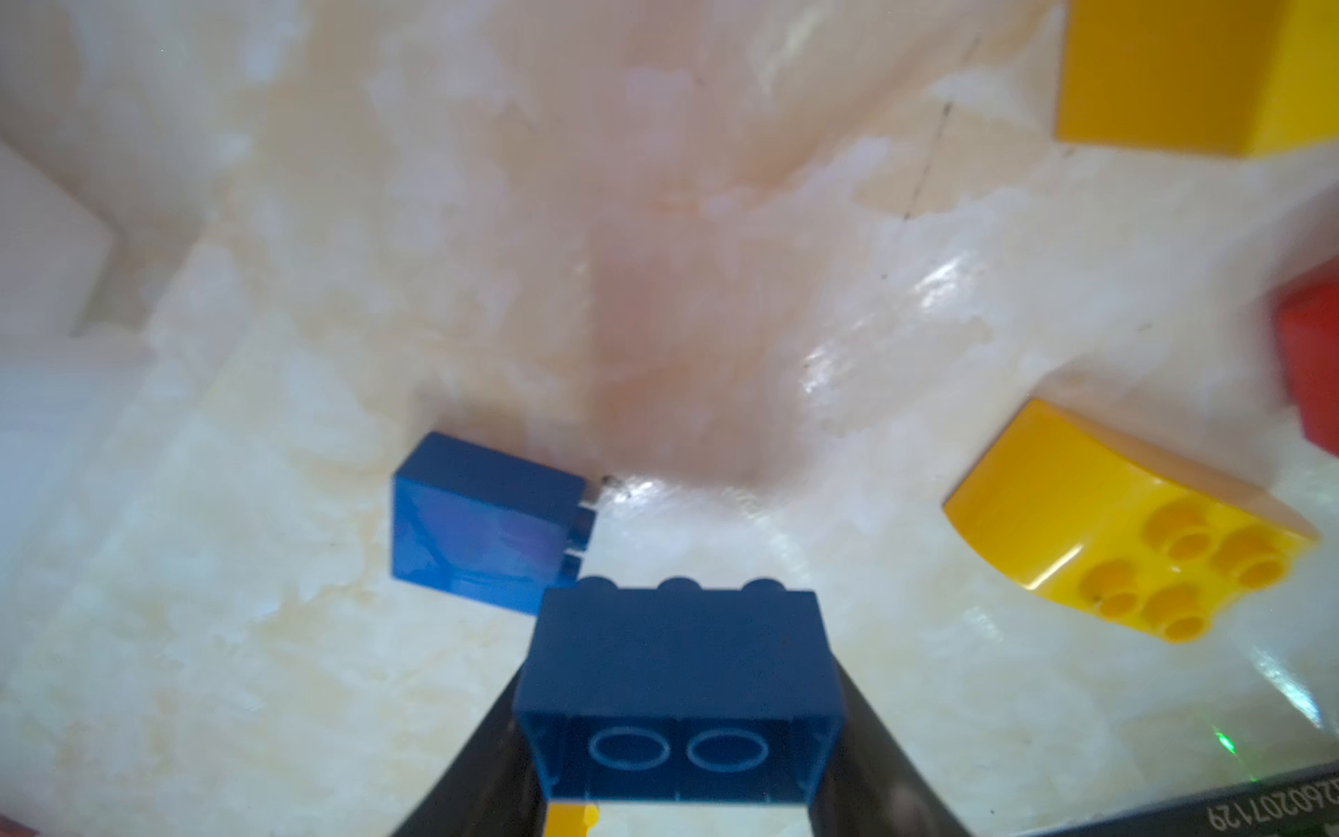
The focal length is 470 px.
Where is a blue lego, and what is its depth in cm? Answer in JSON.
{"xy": [495, 524], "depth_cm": 10.2}
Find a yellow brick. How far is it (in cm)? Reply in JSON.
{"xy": [1109, 524], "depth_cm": 9.0}
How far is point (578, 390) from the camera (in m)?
0.103
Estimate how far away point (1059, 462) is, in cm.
9.2
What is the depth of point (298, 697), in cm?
16.8
